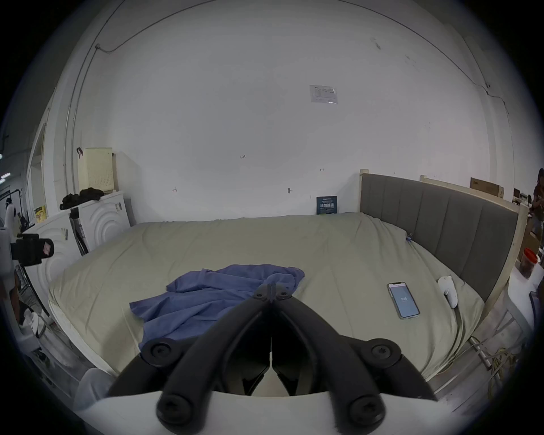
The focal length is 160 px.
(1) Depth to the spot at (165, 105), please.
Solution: 100.3 cm
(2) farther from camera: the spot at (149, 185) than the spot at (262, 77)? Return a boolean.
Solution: true
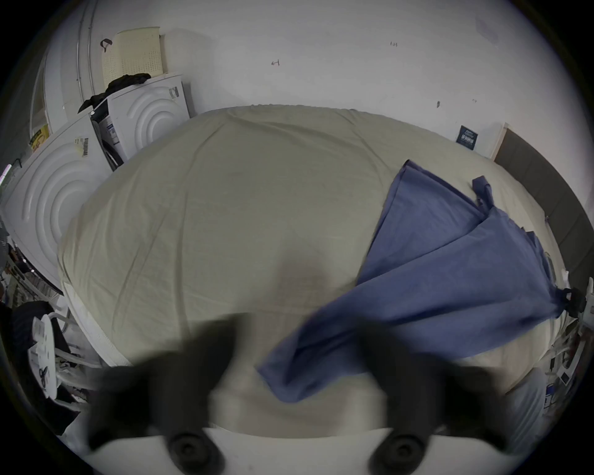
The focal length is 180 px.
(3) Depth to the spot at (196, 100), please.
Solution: 85.6 cm
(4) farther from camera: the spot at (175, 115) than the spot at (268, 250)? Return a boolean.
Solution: true
